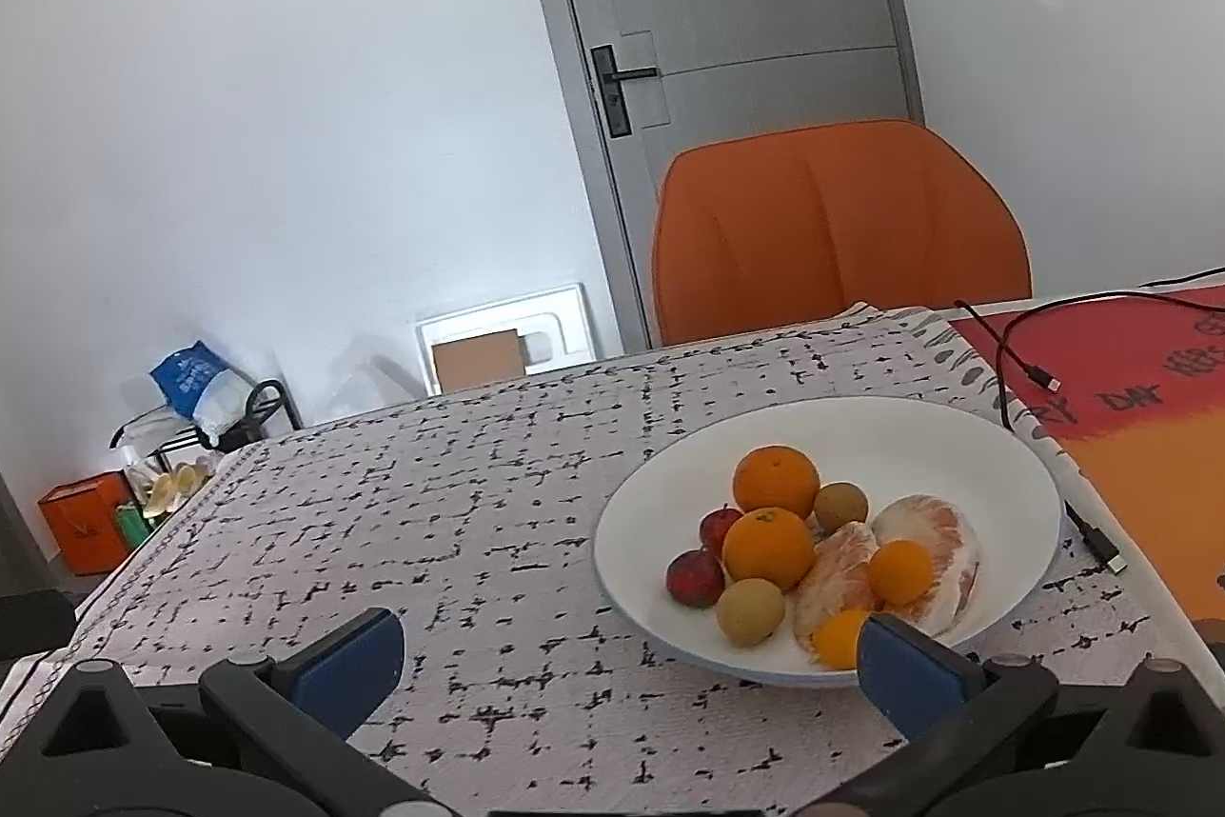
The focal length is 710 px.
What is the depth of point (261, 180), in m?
1.69
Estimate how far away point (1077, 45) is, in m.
0.83
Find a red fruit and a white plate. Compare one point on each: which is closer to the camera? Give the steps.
Red fruit: pixel (693, 580), depth ~ 30.1 cm
White plate: pixel (894, 447), depth ~ 35.4 cm
Comparison: 30.1 < 35.4
Closer to the camera: red fruit
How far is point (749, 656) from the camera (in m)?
0.27
